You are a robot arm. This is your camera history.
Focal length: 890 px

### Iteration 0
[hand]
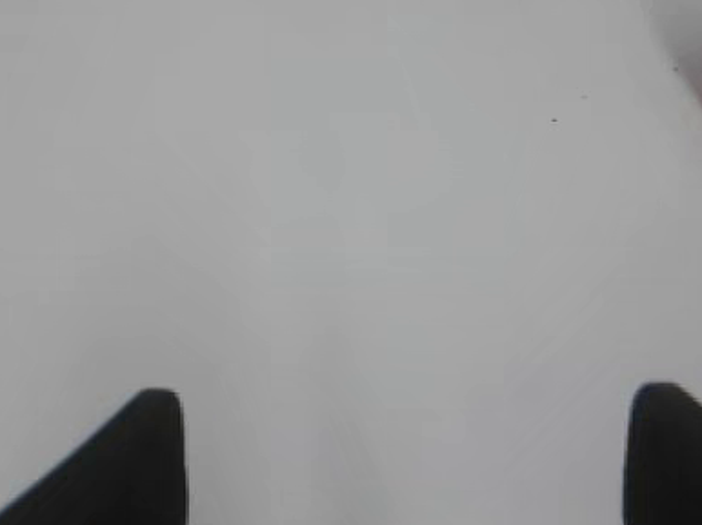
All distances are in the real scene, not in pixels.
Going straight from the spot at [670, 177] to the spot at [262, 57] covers 25.5 centimeters.
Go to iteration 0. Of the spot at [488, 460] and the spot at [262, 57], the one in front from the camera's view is the spot at [488, 460].

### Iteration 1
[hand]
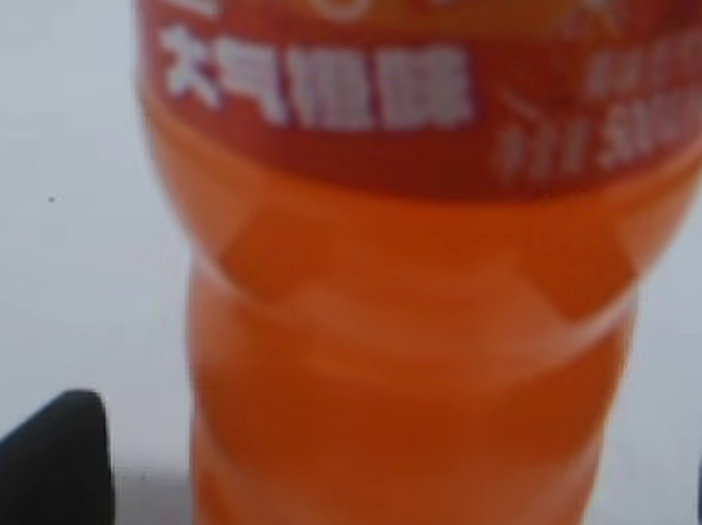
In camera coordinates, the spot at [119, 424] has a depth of 17.9 centimeters.
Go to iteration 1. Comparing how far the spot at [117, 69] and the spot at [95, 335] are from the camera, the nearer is the spot at [95, 335].

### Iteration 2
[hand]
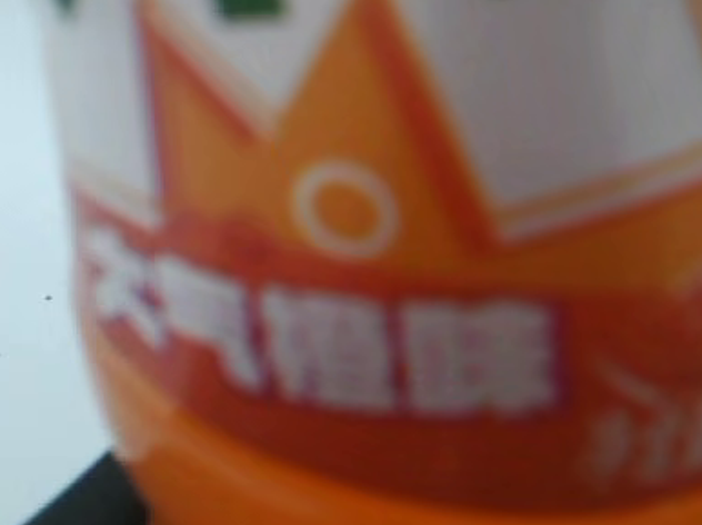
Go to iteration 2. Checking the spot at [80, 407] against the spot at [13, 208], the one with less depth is the spot at [80, 407].
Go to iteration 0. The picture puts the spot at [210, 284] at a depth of 44.7 centimeters.

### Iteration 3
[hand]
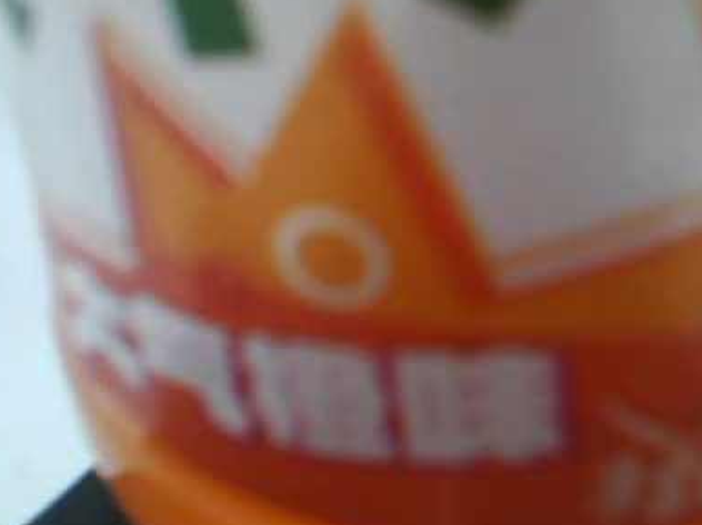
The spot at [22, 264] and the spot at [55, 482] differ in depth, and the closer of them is the spot at [55, 482].
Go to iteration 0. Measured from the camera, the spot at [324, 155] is 50.0 centimeters away.
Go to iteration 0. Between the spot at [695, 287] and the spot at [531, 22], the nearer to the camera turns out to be the spot at [695, 287].
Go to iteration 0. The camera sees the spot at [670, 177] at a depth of 47.8 centimeters.
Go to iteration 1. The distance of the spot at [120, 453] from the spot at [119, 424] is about 0.7 centimeters.
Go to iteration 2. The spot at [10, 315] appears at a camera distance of 20.7 centimeters.
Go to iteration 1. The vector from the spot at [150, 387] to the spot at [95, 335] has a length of 2.0 centimeters.
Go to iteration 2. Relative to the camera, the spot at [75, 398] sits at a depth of 18.8 centimeters.
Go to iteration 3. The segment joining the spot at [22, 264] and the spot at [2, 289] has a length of 0.8 centimeters.
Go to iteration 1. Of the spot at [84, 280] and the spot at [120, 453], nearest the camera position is the spot at [120, 453].
